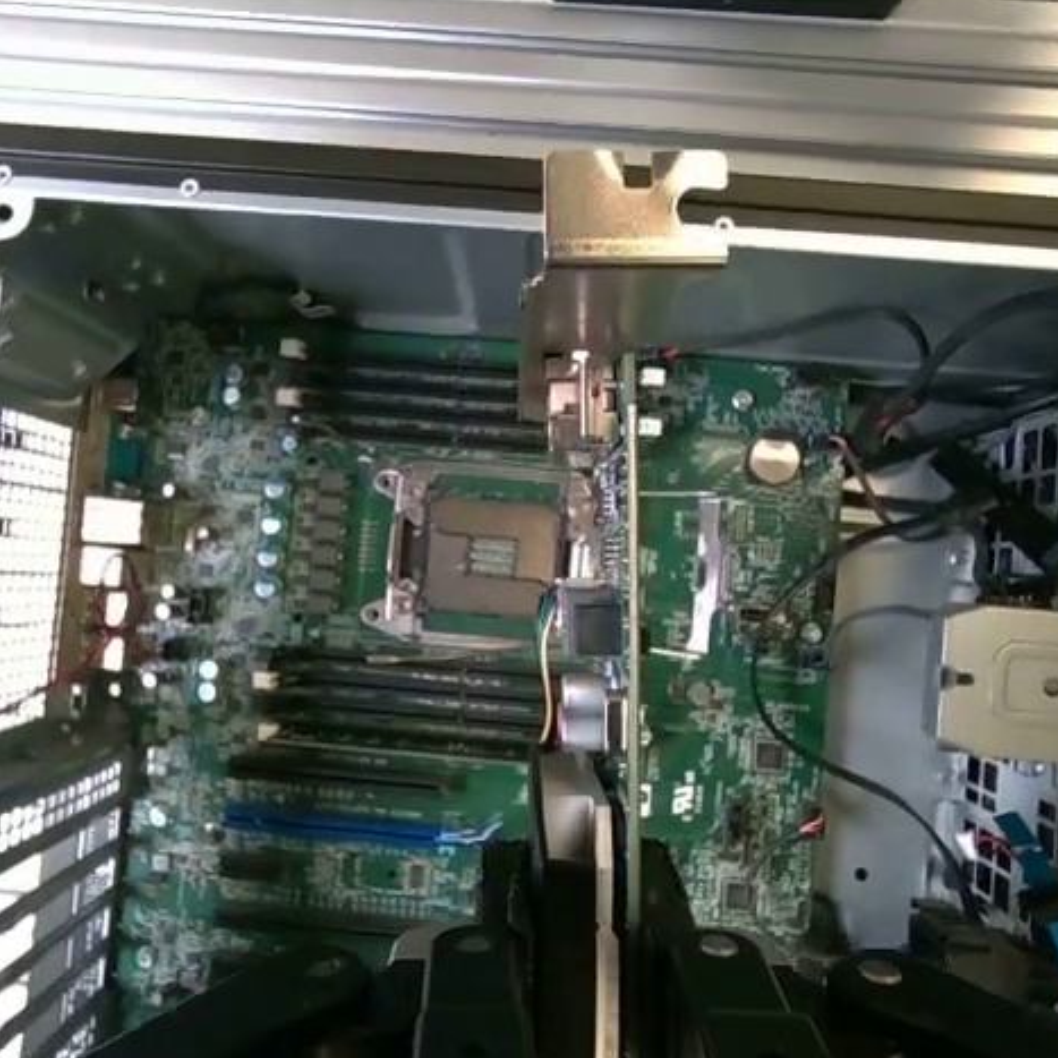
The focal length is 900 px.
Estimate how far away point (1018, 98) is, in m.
0.392
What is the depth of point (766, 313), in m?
0.299
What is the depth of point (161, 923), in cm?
37.2
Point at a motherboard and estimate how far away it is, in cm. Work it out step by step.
Location: (354, 562)
Edge pixels: (137, 674), (826, 664)
Span in the image = √((826 − 137)² + (674 − 664)²) = 689 px
Actual span ≈ 28.5 cm
Depth = focal length × actual span / span in the image = 900 × 28.5 / 689 = 37.2 cm
